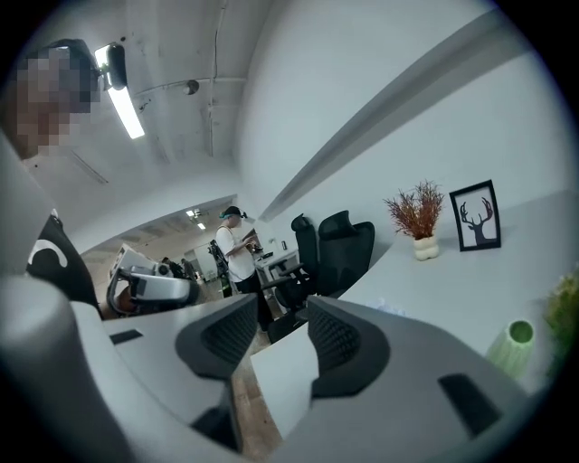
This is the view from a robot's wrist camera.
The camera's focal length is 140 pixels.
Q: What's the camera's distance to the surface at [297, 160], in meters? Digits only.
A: 1.108
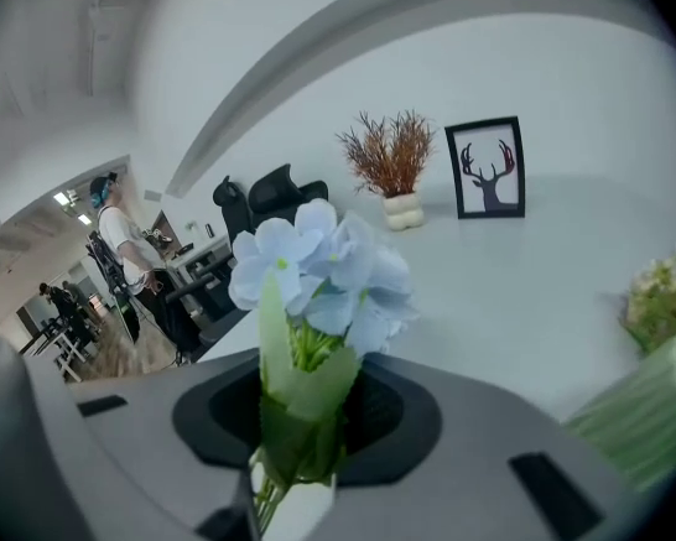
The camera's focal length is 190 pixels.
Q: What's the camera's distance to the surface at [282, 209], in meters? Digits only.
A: 0.794
